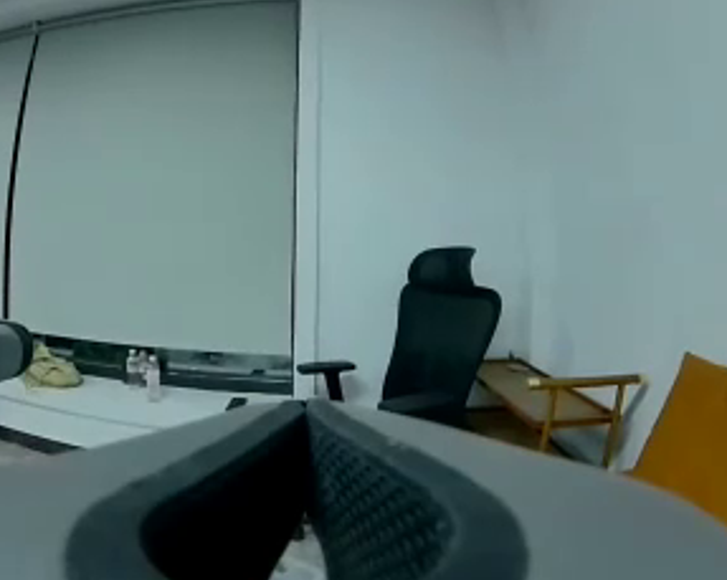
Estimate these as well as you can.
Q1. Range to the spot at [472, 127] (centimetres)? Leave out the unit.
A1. 159.9

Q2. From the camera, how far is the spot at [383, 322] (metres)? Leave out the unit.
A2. 1.652

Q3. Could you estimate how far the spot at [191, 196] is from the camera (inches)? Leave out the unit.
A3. 67.1

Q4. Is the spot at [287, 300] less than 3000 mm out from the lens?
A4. yep

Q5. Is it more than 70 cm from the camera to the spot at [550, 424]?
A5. yep

